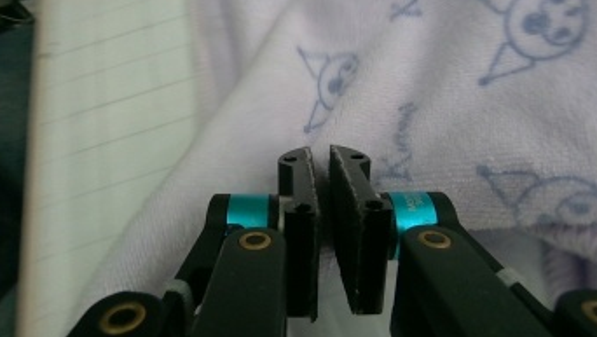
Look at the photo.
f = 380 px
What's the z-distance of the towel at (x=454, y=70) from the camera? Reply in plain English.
The camera is separated from the towel at (x=454, y=70) by 12.0 centimetres.

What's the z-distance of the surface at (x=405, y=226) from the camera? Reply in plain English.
The camera is separated from the surface at (x=405, y=226) by 8.1 centimetres.

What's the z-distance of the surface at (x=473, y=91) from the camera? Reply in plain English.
The camera is separated from the surface at (x=473, y=91) by 11.4 centimetres.

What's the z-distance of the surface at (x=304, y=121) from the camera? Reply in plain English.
The camera is separated from the surface at (x=304, y=121) by 13.2 centimetres.

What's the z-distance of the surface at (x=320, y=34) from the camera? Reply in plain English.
The camera is separated from the surface at (x=320, y=34) by 15.4 centimetres.

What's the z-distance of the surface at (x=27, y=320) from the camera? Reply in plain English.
The camera is separated from the surface at (x=27, y=320) by 10.9 centimetres.

